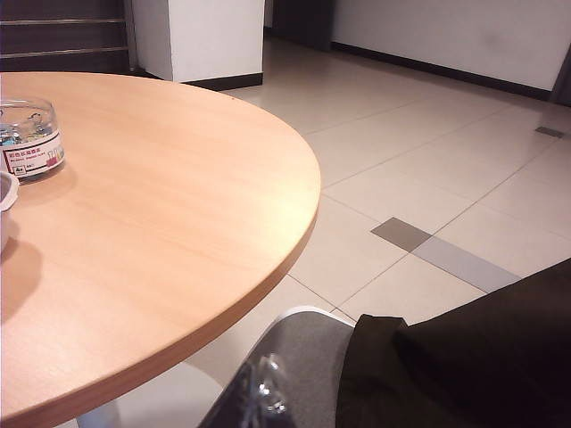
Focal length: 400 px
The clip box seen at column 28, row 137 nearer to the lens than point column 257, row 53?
Yes
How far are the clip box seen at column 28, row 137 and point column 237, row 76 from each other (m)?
That's roughly 3.2 m.
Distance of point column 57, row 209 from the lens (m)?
Roughly 0.4 m from the viewpoint.
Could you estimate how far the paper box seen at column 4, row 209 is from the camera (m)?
It's 0.3 m away.
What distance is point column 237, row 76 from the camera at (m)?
Somewhere near 3.5 m.
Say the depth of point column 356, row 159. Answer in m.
That's 2.4 m.
